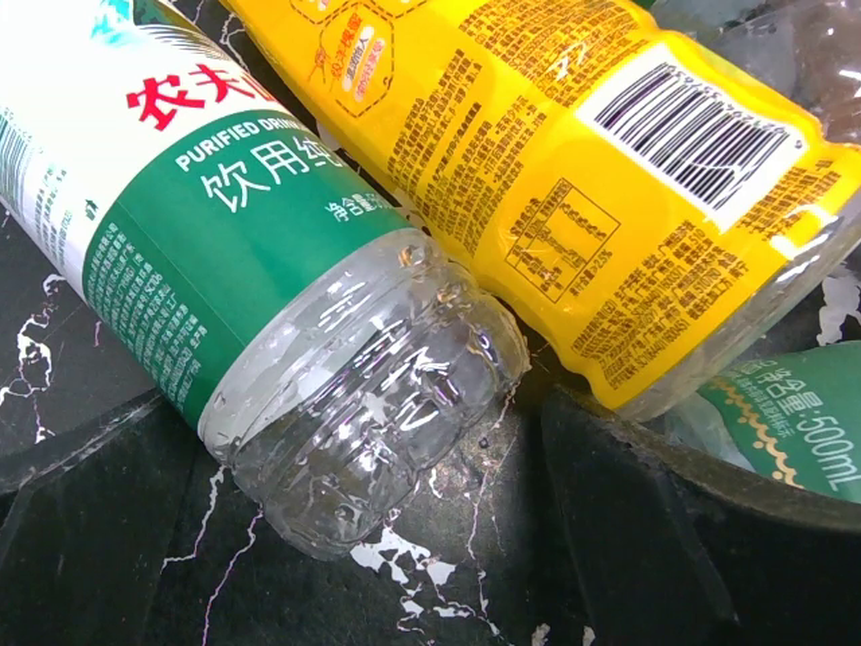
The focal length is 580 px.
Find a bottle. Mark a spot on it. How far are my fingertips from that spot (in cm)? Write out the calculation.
Where the fingertips would meet: pixel (366, 402), depth ≈ 14.9 cm
Bottle: pixel (327, 349), depth ≈ 9.3 cm
Forward = object depth - fingertip depth = 9.3 - 14.9 = -5.6 cm
Right of the fingertips ≈ -0.5 cm
Down from the fingertips ≈ -1.5 cm
Total distance = √(forward² + right² + down²) = √((-5.6)² + (-0.5)² + (-1.5)²) = 5.8 cm
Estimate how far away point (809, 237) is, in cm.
8.9
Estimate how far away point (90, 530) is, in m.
0.096
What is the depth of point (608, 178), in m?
0.102
